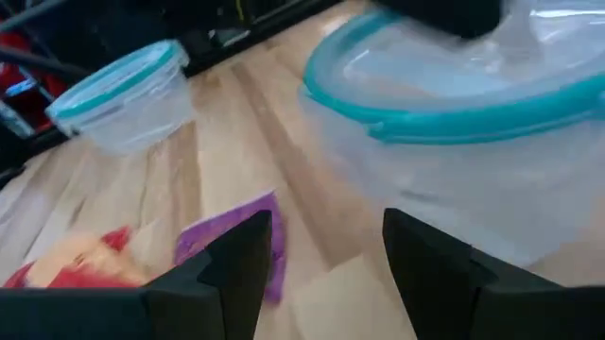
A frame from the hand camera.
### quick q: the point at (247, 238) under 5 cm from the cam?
no

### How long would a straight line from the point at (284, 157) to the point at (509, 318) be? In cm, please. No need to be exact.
21 cm

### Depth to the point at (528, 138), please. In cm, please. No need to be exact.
18 cm

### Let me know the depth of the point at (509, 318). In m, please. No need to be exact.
0.05 m

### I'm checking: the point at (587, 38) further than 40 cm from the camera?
no

